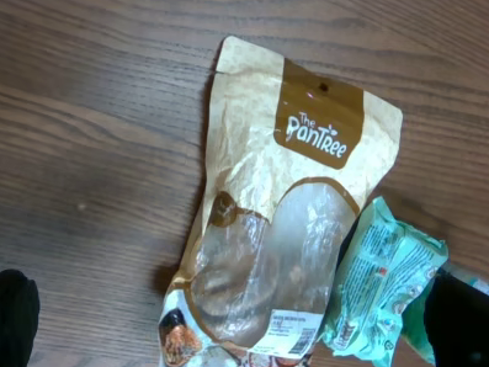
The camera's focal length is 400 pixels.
Can you tell which is nearer the fingertips, the teal packet at pixel column 394, row 258 or the white printed label at pixel column 291, row 335? Reply in plain English. The white printed label, it's closer.
